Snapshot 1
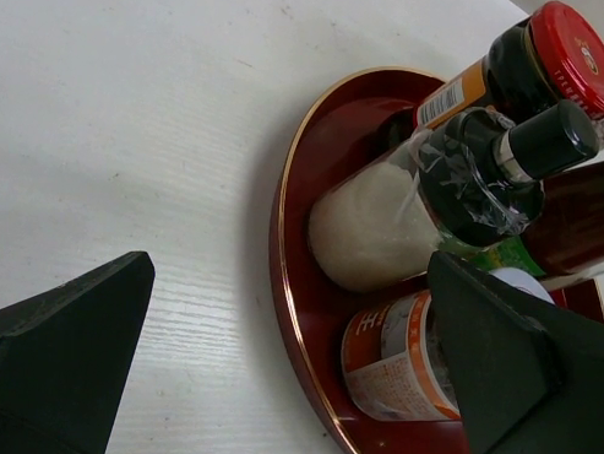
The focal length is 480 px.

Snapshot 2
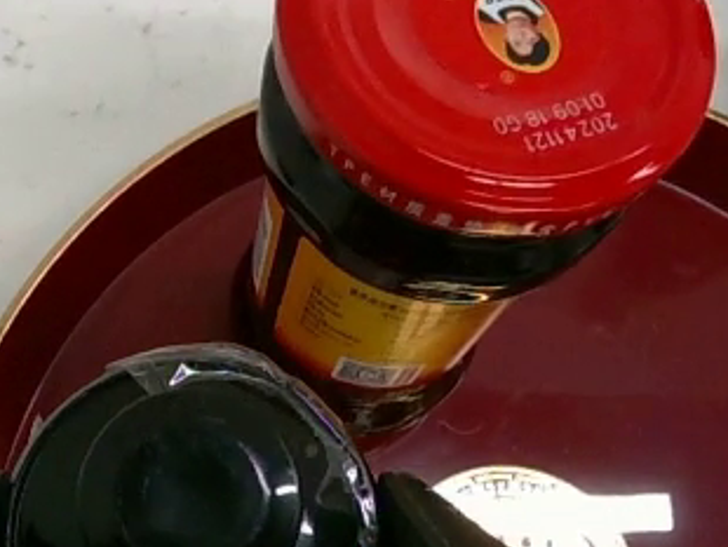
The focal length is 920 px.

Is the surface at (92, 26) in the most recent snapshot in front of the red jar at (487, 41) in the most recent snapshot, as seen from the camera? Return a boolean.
false

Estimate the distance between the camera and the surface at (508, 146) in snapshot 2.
Relative to the camera, the surface at (508, 146) in snapshot 2 sits at a depth of 135 millimeters.

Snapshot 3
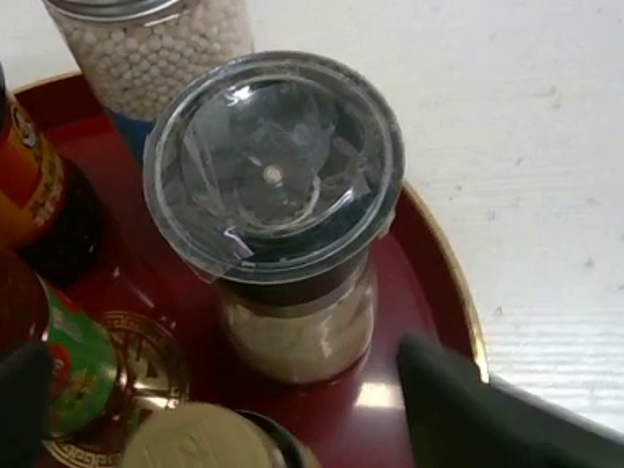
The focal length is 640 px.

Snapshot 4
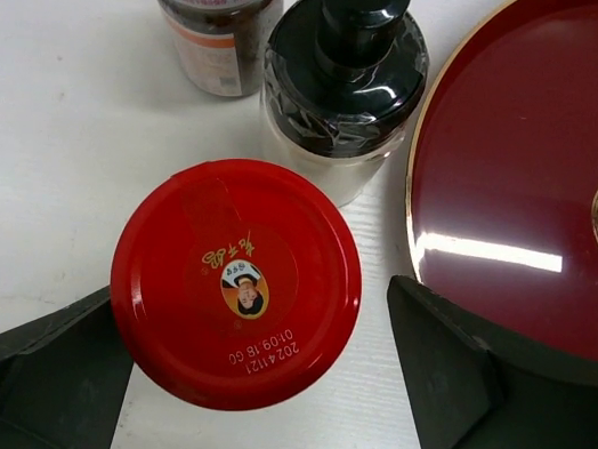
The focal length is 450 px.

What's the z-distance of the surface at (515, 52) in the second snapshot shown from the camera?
The surface at (515, 52) in the second snapshot shown is at a depth of 142 millimeters.

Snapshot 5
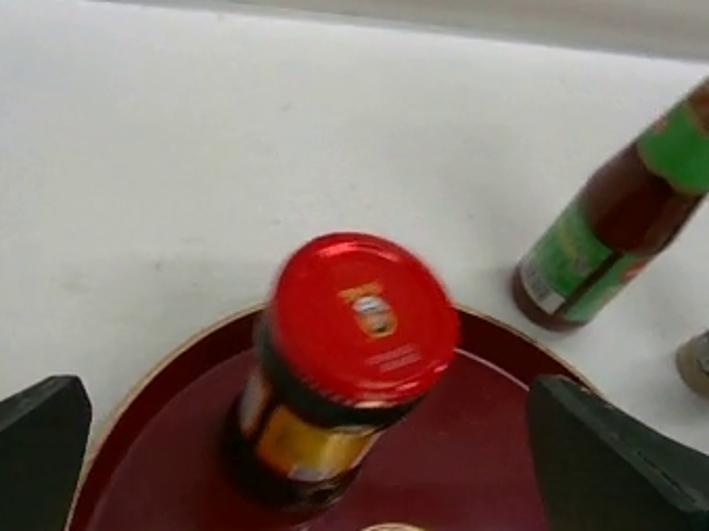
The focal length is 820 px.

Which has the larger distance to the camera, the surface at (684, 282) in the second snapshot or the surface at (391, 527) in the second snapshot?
Of the surface at (684, 282) in the second snapshot and the surface at (391, 527) in the second snapshot, the camera is farther from the surface at (684, 282) in the second snapshot.

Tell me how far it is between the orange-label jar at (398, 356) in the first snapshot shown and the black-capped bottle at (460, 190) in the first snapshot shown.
In the real scene, the orange-label jar at (398, 356) in the first snapshot shown and the black-capped bottle at (460, 190) in the first snapshot shown are separated by 78 millimeters, point to point.

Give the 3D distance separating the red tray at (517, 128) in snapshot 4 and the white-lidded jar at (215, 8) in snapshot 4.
The red tray at (517, 128) in snapshot 4 and the white-lidded jar at (215, 8) in snapshot 4 are 189 millimeters apart.

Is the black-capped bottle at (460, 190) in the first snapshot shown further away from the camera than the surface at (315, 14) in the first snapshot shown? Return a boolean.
false

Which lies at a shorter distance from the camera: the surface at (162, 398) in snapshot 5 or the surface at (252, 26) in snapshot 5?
Between the surface at (162, 398) in snapshot 5 and the surface at (252, 26) in snapshot 5, the one that comes first in depth is the surface at (162, 398) in snapshot 5.

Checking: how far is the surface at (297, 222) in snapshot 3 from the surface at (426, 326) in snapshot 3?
The segment joining the surface at (297, 222) in snapshot 3 and the surface at (426, 326) in snapshot 3 has a length of 140 millimeters.

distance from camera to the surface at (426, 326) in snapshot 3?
In camera coordinates, the surface at (426, 326) in snapshot 3 has a depth of 271 millimeters.

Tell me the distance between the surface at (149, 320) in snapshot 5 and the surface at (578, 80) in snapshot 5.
The distance from the surface at (149, 320) in snapshot 5 to the surface at (578, 80) in snapshot 5 is 373 millimeters.

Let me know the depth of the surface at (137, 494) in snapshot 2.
The camera is separated from the surface at (137, 494) in snapshot 2 by 115 millimeters.

